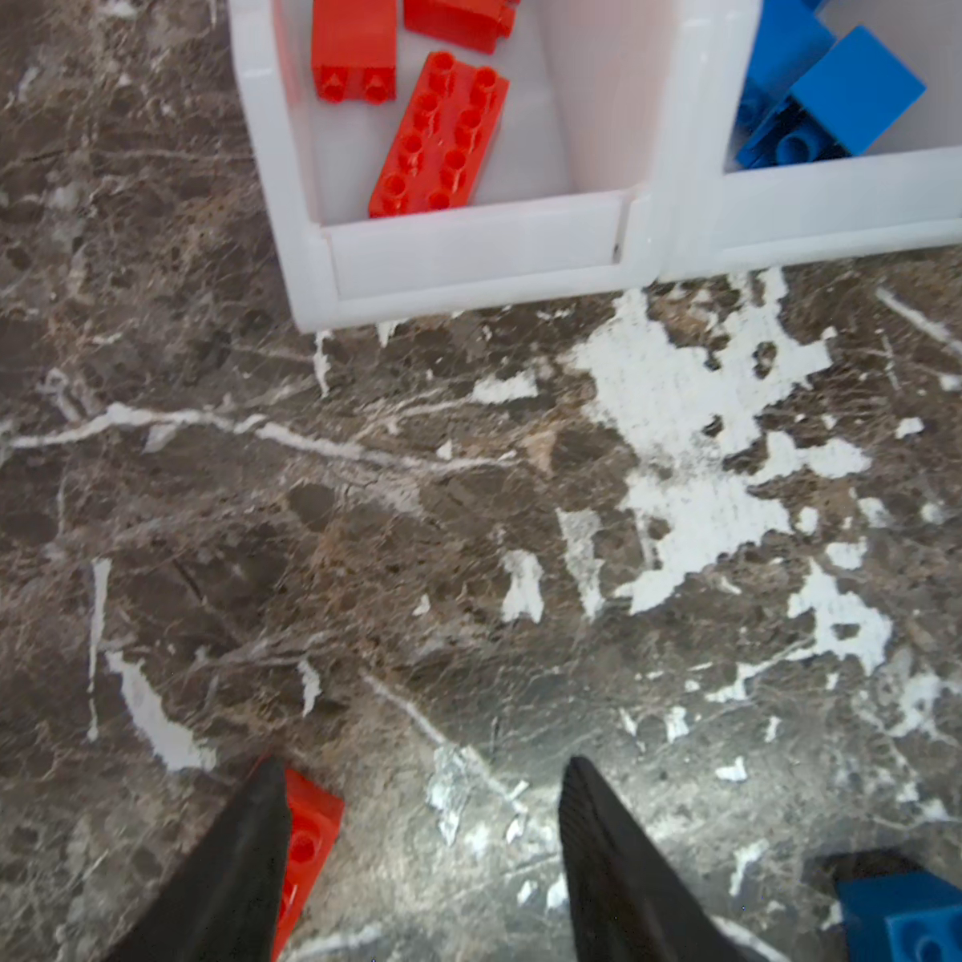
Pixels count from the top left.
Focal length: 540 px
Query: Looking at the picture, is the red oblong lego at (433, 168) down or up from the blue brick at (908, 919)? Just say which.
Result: up
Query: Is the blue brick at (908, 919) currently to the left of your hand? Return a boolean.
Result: false
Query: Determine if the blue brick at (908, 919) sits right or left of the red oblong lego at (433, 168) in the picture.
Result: right
